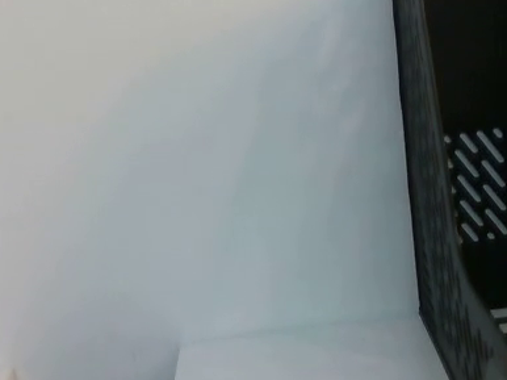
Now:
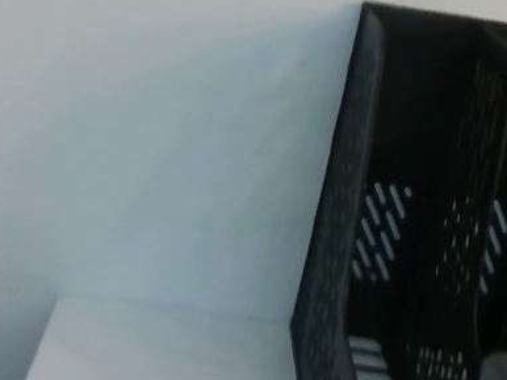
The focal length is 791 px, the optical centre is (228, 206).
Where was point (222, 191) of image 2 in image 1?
[305, 191]
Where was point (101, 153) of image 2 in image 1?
[175, 188]
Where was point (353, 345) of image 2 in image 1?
[497, 314]
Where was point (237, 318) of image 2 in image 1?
[362, 321]
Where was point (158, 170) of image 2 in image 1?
[235, 189]
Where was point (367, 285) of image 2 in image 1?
[486, 245]
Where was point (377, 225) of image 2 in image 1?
[477, 178]
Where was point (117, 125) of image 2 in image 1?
[182, 156]
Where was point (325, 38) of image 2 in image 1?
[359, 3]
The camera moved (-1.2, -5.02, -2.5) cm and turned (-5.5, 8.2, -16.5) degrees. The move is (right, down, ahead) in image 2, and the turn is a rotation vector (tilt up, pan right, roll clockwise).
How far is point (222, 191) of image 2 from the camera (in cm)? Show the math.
Match in image 1: (305, 191)
Lens distortion: small
Without the rotation = (305, 191) rotated by (5.5, -8.2, 16.5) degrees = (205, 122)
Disparity in y = 122 - 191 = -69 px
Pixels from centre = 122 - 206 = -84 px
Depth = (focal length * move down - pixels from centre * move ahead) / disparity = (791 * (-5.02) - (-84) * (-2.5)) / (-69) = (-3970.82 - 210) / (-69) = -4180.82 / (-69) = 60.6 cm
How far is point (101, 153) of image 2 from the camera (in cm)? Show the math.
Match in image 1: (175, 188)
Lens distortion: small
Without the rotation = (175, 188) rotated by (5.5, -8.2, 16.5) degrees = (79, 80)
Disparity in y = 80 - 153 = -73 px
Pixels from centre = 80 - 206 = -126 px
Depth = (focal length * move down - pixels from centre * move ahead) / disparity = (791 * (-5.02) - (-126) * (-2.5)) / (-73) = (-3970.82 - 315) / (-73) = -4285.82 / (-73) = 58.7 cm
